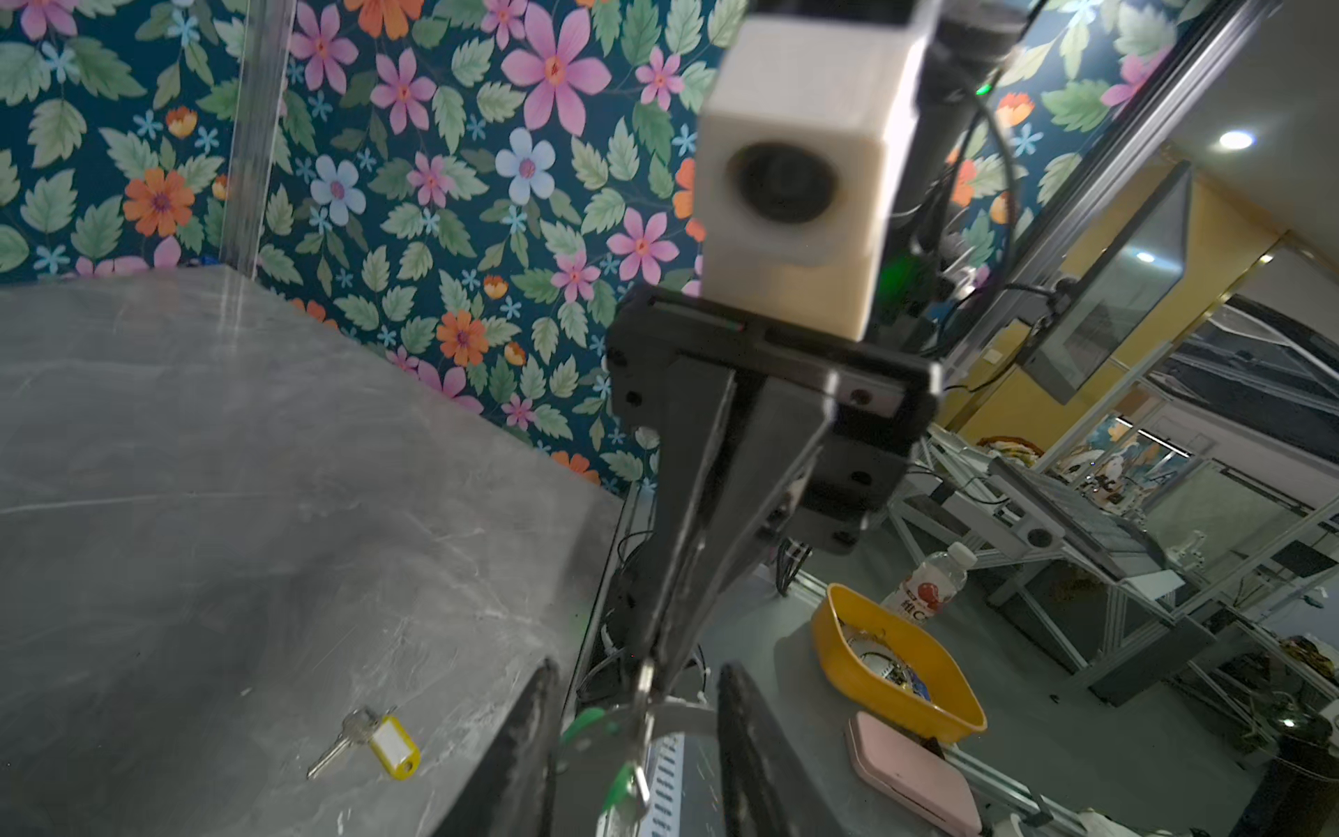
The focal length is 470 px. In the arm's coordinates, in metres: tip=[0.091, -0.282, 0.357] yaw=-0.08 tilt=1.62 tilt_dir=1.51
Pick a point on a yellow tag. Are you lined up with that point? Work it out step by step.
Yellow tag: pixel (392, 745)
Going straight down, the gripper lands: below the image
Offset right in the image ≈ -0.043 m
Offset up in the image ≈ 0.172 m
Image right, in the arm's axes = (cos(yaw), sin(yaw)) = (cos(-0.08), sin(-0.08)) = (0.997, -0.080)
Image up, in the arm's axes = (-sin(yaw), cos(yaw)) = (0.080, 0.997)
Move = offset right × image right + offset up × image up = -0.043 × (0.997, -0.080) + 0.172 × (0.080, 0.997) = (-0.029, 0.175) m
Goal = tip + move = (0.091, -0.282) + (-0.029, 0.175) = (0.062, -0.107) m
Length of the move = √((-0.029)² + 0.175²) = 0.177 m
Lined up (within 0.02 m)? 0.177 ≥ 0.02, so no
